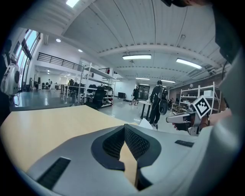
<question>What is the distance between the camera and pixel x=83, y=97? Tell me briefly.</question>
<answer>Roughly 6.4 ft.</answer>
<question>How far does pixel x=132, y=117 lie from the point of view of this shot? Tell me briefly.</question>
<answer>Looks like 7.7 ft.</answer>
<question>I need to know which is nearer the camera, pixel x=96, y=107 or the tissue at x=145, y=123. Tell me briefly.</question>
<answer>The tissue at x=145, y=123 is closer.</answer>
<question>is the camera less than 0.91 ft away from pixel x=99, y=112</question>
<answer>No.</answer>
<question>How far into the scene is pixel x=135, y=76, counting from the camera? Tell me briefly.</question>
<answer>Looks like 15.2 ft.</answer>
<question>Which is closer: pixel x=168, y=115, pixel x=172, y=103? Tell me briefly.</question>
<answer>Pixel x=168, y=115, it seems.</answer>
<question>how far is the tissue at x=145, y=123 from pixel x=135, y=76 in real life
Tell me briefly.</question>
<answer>15.9 ft</answer>
